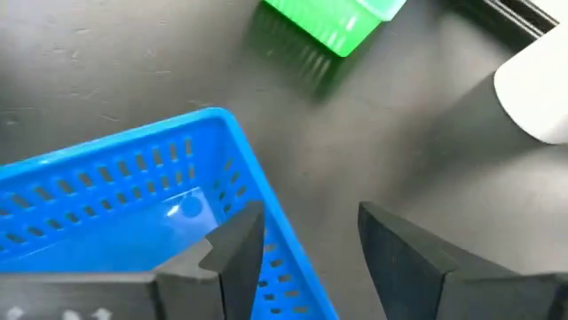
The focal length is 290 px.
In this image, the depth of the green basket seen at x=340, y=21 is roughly 213mm.
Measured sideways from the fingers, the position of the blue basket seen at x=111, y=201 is 91mm left.
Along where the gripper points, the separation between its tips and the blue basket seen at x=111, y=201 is 20mm.
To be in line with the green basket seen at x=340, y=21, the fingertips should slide 29mm right.
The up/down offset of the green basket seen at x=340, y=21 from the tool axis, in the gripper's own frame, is 81mm up.
